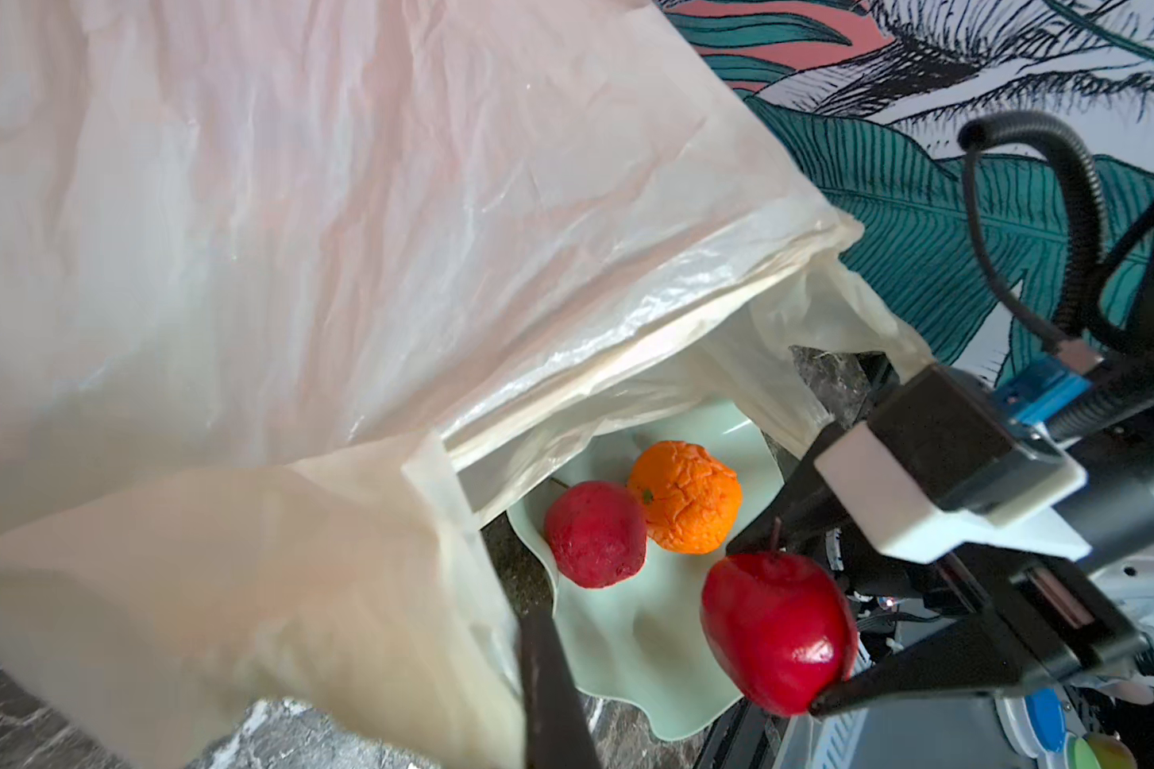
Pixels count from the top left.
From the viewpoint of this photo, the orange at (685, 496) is 32.6 centimeters away.
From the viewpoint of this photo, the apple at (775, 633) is 18.4 centimeters away.
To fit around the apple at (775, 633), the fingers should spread 5.0 centimeters.
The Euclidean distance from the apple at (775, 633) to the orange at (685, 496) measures 14.3 centimeters.
